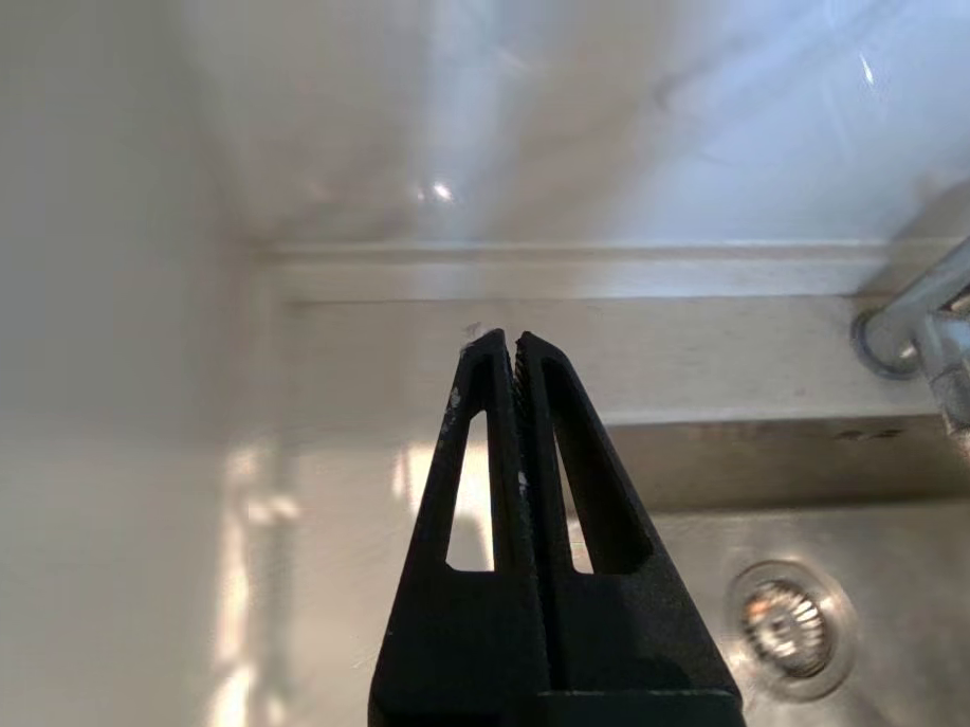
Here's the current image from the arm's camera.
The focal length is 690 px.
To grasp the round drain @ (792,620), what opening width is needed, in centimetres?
The span of the round drain @ (792,620) from edge to edge is 11.1 centimetres.
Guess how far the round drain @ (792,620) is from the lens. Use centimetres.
The camera is separated from the round drain @ (792,620) by 62.4 centimetres.
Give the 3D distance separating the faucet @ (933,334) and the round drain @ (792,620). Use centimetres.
The actual distance between the faucet @ (933,334) and the round drain @ (792,620) is close to 30.8 centimetres.
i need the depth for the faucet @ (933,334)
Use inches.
The estimated depth of the faucet @ (933,334) from the camera is 17.3 inches.
